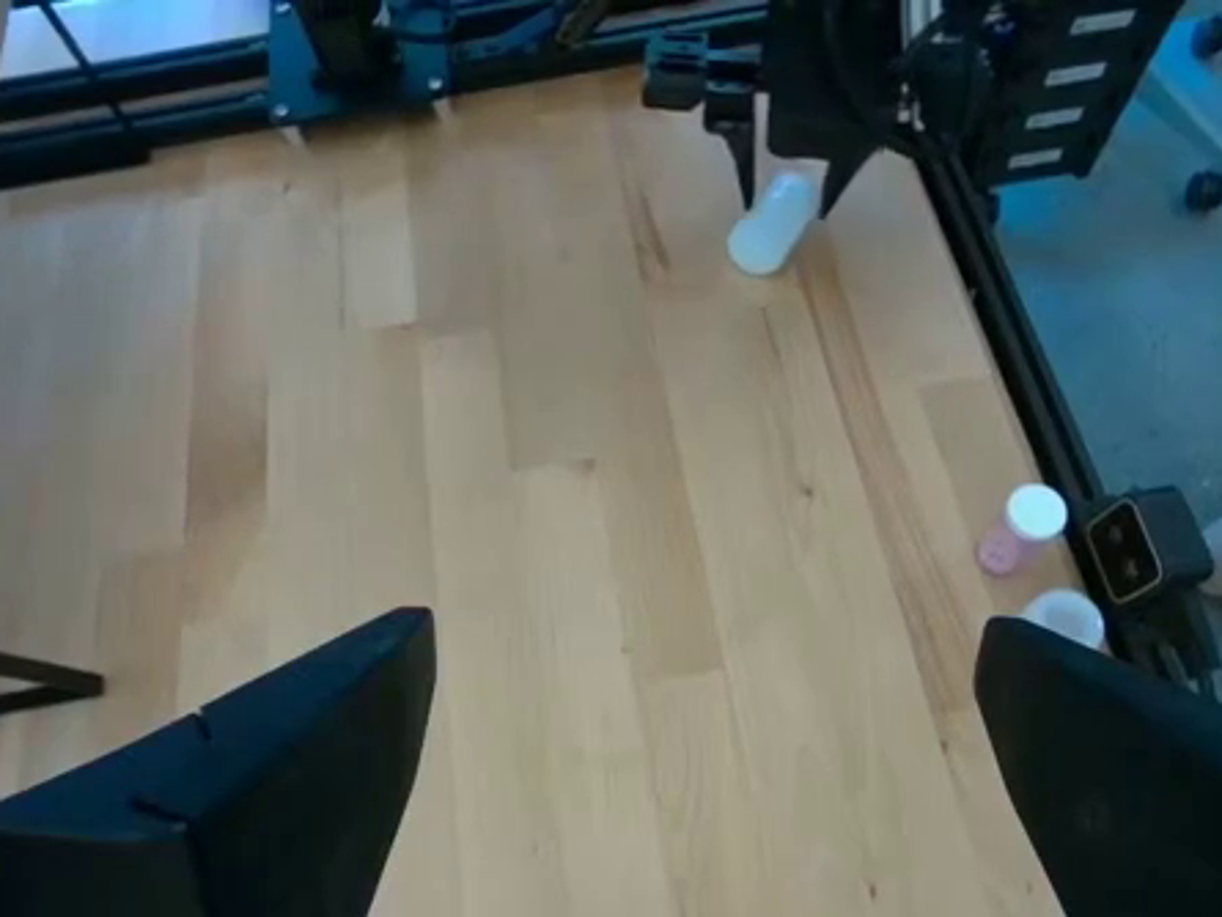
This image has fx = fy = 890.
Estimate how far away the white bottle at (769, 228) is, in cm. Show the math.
True size ≈ 6.5 cm
Opposite edges: (742, 270), (805, 176)
Size in pixels = √((805 − 742)² + (270 − 176)²) = 113 px
Distance = focal length × true size / size in pixels = 890 × 6.5 / 113 = 51.2 cm
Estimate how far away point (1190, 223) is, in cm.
154.0
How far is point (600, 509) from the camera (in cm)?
48.8
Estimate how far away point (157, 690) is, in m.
0.462
